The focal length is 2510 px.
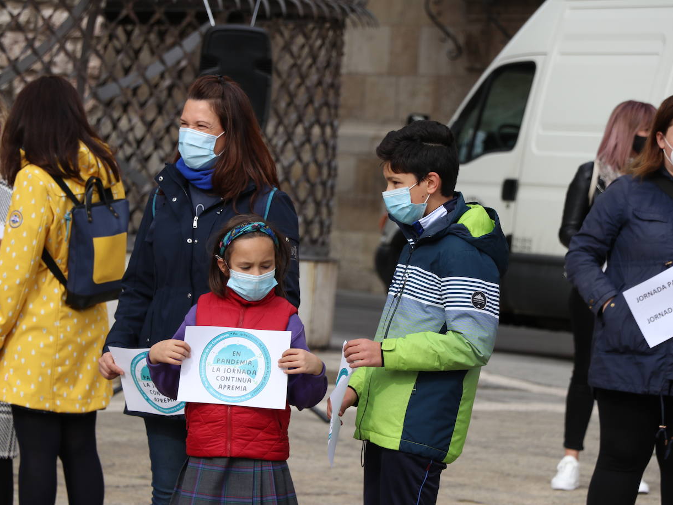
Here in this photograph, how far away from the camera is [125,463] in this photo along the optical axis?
1157cm

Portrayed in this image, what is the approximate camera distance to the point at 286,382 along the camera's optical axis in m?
6.66

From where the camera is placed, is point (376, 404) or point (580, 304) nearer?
point (376, 404)

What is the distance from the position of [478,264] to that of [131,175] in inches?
429

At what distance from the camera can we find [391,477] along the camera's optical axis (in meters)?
6.82

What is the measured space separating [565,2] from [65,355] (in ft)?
40.5

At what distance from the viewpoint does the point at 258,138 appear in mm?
7472

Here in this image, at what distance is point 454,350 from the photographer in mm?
6594

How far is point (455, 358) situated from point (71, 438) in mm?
2149

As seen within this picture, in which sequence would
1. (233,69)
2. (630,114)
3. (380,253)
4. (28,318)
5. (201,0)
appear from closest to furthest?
(28,318), (630,114), (233,69), (201,0), (380,253)

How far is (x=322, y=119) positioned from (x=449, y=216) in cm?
1201

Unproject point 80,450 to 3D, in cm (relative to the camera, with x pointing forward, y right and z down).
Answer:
(834, -85, 66)

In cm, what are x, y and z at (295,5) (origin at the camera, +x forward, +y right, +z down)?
(1772, -29, -174)

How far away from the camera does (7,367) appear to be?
8115mm

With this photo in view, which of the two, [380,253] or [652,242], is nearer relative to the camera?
[652,242]

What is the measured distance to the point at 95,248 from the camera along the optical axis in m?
8.23

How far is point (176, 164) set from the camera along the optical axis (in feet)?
24.4

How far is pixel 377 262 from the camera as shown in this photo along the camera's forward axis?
73.6 feet

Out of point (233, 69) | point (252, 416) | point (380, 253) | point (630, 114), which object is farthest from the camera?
point (380, 253)

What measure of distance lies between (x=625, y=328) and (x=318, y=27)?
33.3 feet

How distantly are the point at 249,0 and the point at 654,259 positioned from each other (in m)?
8.85

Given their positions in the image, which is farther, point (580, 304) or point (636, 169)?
point (580, 304)

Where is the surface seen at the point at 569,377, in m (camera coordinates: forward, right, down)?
(18.77, 1.74, 0.94)
